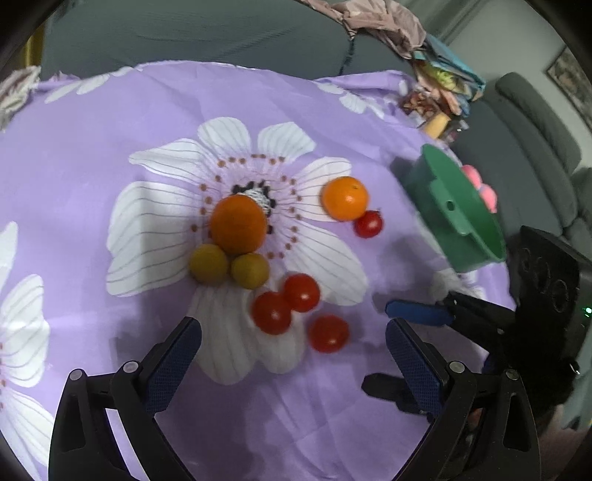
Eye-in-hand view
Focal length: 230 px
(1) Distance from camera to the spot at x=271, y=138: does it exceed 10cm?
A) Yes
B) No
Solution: A
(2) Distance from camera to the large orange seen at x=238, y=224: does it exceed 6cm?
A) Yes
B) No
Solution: A
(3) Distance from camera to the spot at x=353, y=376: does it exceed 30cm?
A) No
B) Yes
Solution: A
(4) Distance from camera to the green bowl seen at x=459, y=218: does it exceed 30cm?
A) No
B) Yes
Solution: A
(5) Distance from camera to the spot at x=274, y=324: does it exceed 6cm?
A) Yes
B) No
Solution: A
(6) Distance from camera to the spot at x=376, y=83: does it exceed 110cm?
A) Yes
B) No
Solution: B
